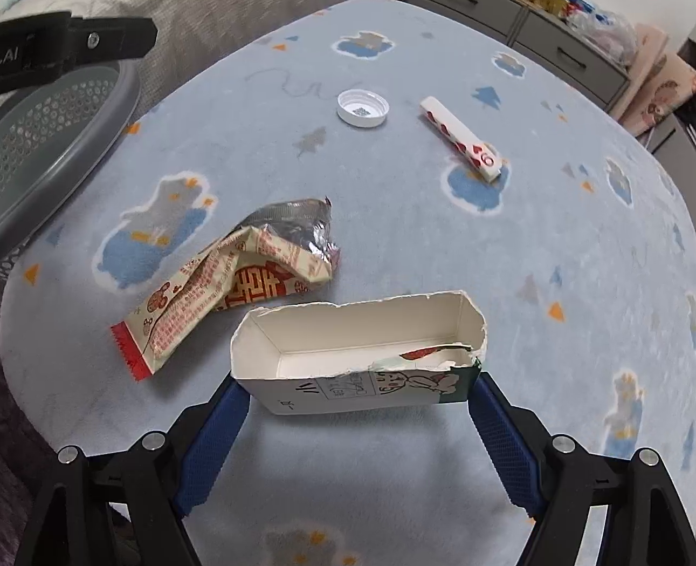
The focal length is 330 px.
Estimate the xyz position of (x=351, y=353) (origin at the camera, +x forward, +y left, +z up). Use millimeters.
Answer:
(124, -1, -27)

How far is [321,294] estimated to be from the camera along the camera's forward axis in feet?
0.565

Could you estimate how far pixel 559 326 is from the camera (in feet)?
0.620

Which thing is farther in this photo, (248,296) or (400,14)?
(400,14)

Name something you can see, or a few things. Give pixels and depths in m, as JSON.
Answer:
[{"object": "torn carton", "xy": [359, 352], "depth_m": 0.124}, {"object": "crumpled wrapper", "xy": [230, 278], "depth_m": 0.139}, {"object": "bottle cap", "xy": [362, 108], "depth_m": 0.243}]

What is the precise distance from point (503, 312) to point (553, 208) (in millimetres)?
125

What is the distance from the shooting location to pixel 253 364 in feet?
0.374

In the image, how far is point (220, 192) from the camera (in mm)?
189

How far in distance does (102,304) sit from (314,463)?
0.465ft

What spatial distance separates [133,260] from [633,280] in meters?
0.397

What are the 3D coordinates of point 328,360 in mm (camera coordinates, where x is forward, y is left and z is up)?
(125, 8, -30)

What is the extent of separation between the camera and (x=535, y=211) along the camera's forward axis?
230 millimetres

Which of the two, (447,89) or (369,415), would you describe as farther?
(447,89)

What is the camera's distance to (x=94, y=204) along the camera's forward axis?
171mm

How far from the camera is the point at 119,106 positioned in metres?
0.182

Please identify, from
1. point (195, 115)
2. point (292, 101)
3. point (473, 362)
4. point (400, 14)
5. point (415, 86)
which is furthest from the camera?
point (400, 14)

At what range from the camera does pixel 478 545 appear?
124 mm

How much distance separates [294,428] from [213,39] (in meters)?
0.686
